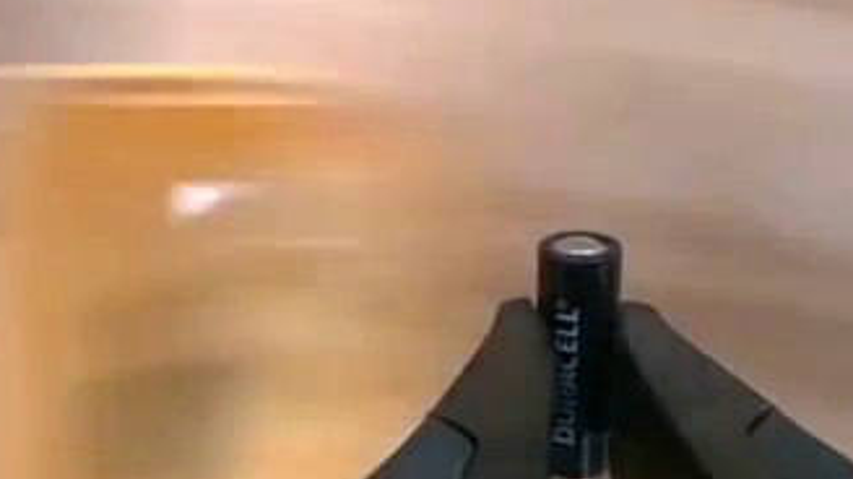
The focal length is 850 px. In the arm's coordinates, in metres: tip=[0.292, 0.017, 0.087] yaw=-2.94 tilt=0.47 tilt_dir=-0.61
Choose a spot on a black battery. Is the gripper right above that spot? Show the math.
Black battery: pixel (581, 355)
Going straight down, the gripper lands at: (683, 268)
Error right in the picture ≈ 0.003 m
Error up in the picture ≈ 0.000 m
Picture right, in the arm's axes = (cos(yaw), sin(yaw)) = (cos(-2.94), sin(-2.94)) = (-0.980, -0.200)
Picture up, in the arm's axes = (-sin(yaw), cos(yaw)) = (0.200, -0.980)
Move = error right * picture right + error up * picture up = 0.003 * (-0.980, -0.200) + 0.000 * (0.200, -0.980) = (-0.003, -0.001) m
Target = tip + move = (0.292, 0.017) + (-0.003, -0.001) = (0.289, 0.016) m
Distance to move = sqrt((-0.003)^2 + (-0.001)^2) = 0.003 m
Lined up (within 0.02 m)? 0.003 < 0.02, so yes
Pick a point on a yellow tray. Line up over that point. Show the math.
Yellow tray: pixel (146, 303)
Going straight down, the gripper lands at: (683, 268)
Error right in the picture ≈ -0.151 m
Error up in the picture ≈ -0.015 m
Picture right, in the arm's axes = (cos(yaw), sin(yaw)) = (cos(-2.94), sin(-2.94)) = (-0.980, -0.200)
Picture up, in the arm's axes = (-sin(yaw), cos(yaw)) = (0.200, -0.980)
Move = error right * picture right + error up * picture up = -0.151 * (-0.980, -0.200) + (-0.015) * (0.200, -0.980) = (0.145, 0.045) m
Target = tip + move = (0.292, 0.017) + (0.145, 0.045) = (0.437, 0.062) m
Distance to move = sqrt(0.145^2 + 0.045^2) = 0.152 m
Lined up before moving (within 0.02 m)? 0.152 >= 0.02, so no
